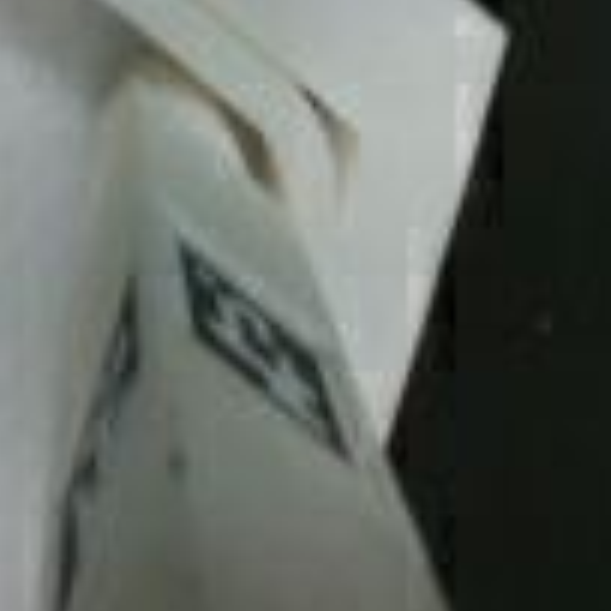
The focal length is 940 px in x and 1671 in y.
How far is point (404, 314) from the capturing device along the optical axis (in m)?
0.181

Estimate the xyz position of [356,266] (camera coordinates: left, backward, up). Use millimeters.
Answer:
(-9, -178, 4)

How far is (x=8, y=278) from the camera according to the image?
193mm

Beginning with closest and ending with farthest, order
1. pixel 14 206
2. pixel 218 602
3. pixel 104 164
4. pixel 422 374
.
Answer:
pixel 218 602
pixel 104 164
pixel 14 206
pixel 422 374

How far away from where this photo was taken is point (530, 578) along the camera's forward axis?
9.07 inches

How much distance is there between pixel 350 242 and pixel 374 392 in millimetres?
17

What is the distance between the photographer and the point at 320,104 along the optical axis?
175mm

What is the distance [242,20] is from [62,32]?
0.043 m

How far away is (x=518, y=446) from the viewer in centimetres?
22.4

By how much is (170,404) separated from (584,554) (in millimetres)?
167

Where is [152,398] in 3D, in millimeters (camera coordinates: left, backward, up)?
(15, -91, -5)

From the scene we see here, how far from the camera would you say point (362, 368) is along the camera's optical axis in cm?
18.1

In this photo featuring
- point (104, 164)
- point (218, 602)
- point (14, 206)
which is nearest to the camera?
point (218, 602)

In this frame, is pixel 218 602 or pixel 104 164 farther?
pixel 104 164

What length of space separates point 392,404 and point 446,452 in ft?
0.134

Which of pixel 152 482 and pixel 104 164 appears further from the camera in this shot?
pixel 104 164

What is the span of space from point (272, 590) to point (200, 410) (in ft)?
0.053

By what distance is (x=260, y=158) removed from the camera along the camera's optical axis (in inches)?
6.99

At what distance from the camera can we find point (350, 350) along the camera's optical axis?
0.181m

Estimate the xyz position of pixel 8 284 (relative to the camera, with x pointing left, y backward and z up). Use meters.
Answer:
(0.062, -0.193, 0.002)

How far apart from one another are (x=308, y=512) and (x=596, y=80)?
142 mm

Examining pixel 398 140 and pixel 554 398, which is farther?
pixel 554 398

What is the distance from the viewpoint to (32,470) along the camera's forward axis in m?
0.201
